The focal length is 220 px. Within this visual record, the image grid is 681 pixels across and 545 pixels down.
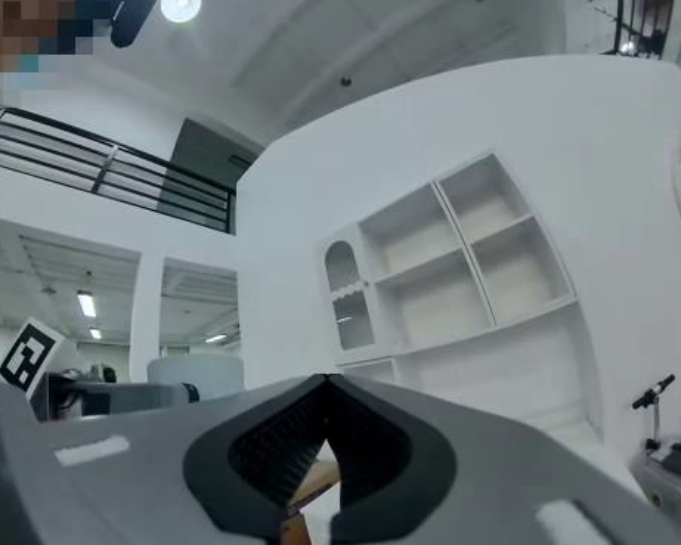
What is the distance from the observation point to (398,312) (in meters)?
1.05

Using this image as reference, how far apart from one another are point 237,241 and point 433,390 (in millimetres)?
2255

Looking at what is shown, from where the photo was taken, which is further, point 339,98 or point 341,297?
point 339,98

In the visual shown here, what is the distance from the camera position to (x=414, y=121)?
1235 millimetres

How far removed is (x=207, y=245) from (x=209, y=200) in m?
0.77

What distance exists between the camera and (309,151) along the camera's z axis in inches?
71.50

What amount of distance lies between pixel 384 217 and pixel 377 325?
0.51 m

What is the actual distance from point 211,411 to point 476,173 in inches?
42.78

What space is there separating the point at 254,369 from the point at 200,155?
337.9 centimetres

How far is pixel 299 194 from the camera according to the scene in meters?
1.77

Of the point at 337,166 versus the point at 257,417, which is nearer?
the point at 257,417

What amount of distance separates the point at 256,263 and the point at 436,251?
1.55m

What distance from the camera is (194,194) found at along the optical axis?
7.325 feet

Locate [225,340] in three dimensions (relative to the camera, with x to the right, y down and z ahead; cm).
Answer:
(-236.9, 141.3, 418.7)

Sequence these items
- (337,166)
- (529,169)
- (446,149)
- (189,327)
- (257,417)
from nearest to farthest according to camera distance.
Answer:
(257,417)
(529,169)
(446,149)
(337,166)
(189,327)

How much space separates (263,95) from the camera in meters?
2.95

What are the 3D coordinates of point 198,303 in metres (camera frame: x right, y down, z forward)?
(-2.122, 0.472, 2.985)

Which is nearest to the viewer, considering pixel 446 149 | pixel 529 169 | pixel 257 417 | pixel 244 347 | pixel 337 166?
pixel 257 417

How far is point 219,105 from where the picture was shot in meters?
2.57

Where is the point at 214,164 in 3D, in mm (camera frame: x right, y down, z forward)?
(-2098, -1813, 3215)

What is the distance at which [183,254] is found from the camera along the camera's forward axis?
69.00 inches

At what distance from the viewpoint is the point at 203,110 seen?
2365mm

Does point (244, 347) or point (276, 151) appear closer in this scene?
point (244, 347)
